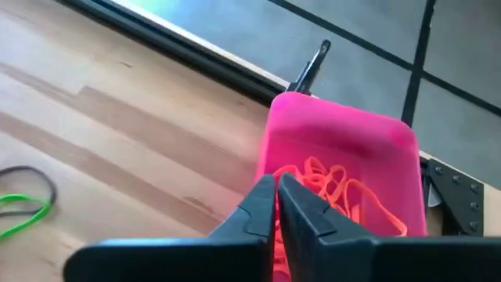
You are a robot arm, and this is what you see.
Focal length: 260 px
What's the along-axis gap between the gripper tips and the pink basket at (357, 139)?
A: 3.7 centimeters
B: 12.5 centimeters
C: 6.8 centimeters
B

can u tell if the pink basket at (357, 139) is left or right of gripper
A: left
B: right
B

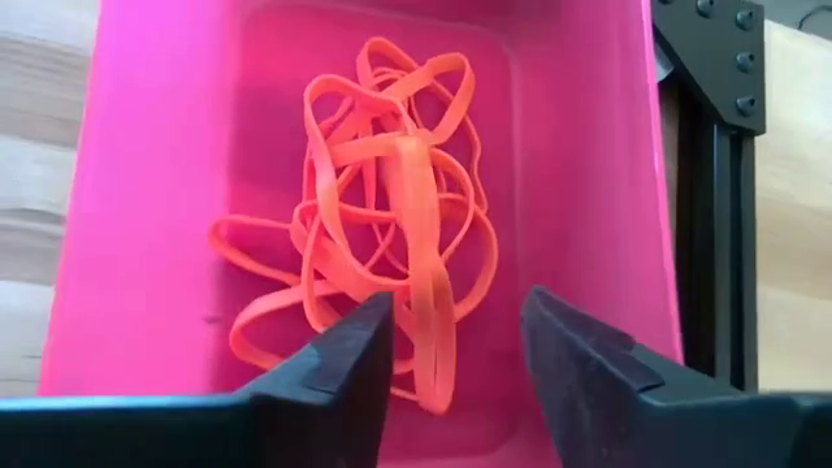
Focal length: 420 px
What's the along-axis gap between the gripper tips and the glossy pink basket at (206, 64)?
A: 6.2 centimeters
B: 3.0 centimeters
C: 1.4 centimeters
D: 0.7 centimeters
A

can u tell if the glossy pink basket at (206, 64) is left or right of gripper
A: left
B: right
A

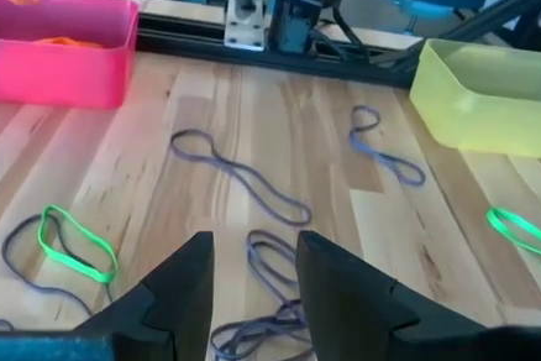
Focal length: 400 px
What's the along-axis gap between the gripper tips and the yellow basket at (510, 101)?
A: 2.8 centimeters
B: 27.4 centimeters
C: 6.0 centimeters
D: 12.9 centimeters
B

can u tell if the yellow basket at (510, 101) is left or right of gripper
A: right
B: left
A

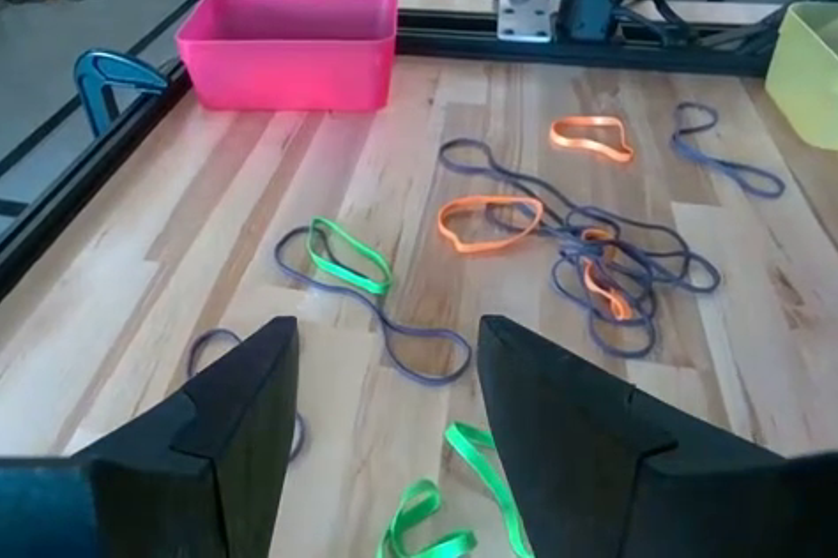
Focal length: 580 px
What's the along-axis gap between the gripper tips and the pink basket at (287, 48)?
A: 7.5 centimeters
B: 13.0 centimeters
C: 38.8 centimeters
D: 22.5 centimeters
C

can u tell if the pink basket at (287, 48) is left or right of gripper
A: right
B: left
B

